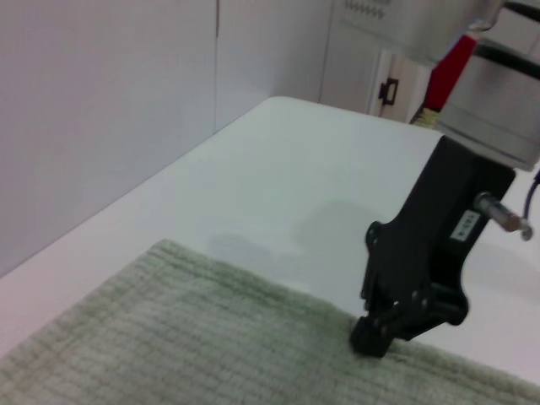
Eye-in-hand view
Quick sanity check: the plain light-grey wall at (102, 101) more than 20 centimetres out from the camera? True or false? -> true
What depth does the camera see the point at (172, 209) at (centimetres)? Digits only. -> 43.2
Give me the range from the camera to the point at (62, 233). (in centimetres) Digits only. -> 39.2
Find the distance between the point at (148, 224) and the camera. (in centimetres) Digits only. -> 41.1
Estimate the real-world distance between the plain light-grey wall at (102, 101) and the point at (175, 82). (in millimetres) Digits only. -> 101
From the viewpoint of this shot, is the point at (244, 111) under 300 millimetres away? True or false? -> false
